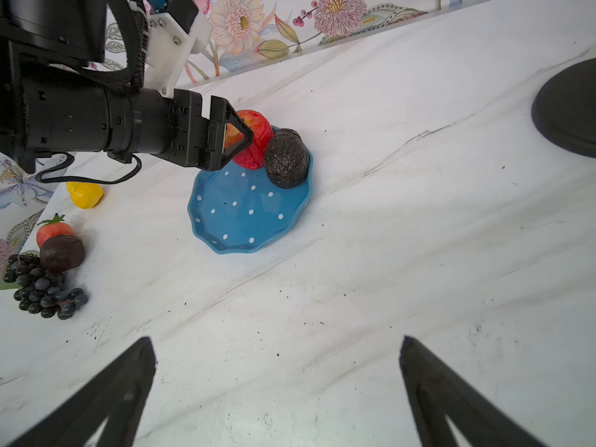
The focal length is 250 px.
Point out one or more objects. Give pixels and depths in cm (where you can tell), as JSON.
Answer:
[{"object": "blue polka-dot fruit bowl", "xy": [247, 208], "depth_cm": 34.8}, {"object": "dark round fruit", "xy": [62, 254], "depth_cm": 39.3}, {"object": "red apple", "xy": [256, 127]}]

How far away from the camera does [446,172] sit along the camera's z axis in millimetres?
296

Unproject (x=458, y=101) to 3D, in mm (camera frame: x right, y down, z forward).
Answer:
(199, -143, 328)

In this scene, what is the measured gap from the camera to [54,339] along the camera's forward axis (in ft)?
1.234

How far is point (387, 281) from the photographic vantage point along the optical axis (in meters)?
0.270

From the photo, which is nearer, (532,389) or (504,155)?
(532,389)

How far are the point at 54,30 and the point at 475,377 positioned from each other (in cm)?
37.4

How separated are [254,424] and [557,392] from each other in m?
0.248

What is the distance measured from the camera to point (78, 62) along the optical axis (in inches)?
5.75

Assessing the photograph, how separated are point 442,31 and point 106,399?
519mm

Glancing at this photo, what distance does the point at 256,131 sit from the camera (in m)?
0.322

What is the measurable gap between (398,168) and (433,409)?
269 mm

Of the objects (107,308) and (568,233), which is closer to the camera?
(568,233)

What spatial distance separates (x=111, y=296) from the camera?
1.233 feet

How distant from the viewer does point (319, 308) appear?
27.8 centimetres

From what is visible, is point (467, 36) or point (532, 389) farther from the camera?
point (467, 36)

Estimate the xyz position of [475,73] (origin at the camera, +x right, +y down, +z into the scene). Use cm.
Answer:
(22.7, -18.1, 33.7)

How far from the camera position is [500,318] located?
232 millimetres
